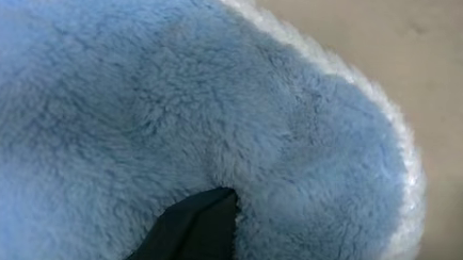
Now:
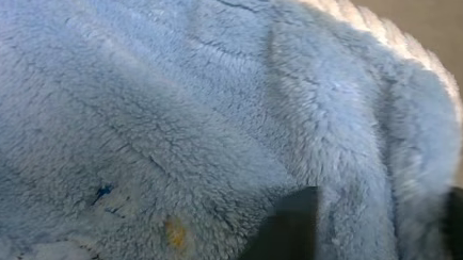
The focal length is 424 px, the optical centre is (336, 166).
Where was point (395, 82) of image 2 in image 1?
moved
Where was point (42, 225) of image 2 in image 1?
out of view
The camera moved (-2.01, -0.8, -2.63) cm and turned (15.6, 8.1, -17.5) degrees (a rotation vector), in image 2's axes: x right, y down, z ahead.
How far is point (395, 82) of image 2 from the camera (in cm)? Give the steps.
In image 1: it moved, so can't triangulate
Depth by eye ≈ 10.6 cm
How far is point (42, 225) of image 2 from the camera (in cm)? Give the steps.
In image 1: out of view, so can't triangulate
Depth by eye ≈ 9.8 cm
